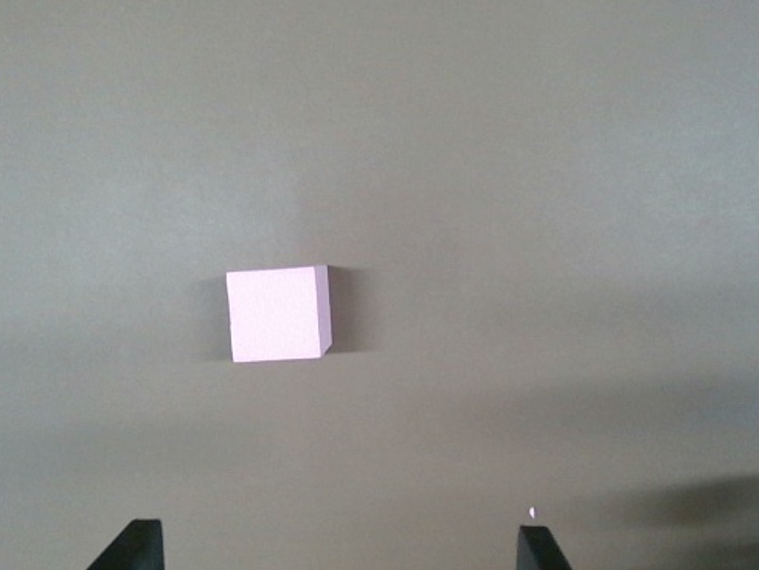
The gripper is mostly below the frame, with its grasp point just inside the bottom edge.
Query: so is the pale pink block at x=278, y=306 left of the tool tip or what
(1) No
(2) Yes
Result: (2) Yes
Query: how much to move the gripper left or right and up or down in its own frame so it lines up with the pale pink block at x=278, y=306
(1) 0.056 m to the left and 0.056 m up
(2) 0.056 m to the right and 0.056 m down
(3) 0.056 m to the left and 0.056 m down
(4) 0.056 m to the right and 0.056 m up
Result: (1) 0.056 m to the left and 0.056 m up
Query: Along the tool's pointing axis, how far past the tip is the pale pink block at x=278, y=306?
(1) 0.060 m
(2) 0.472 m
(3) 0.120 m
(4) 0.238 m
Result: (4) 0.238 m
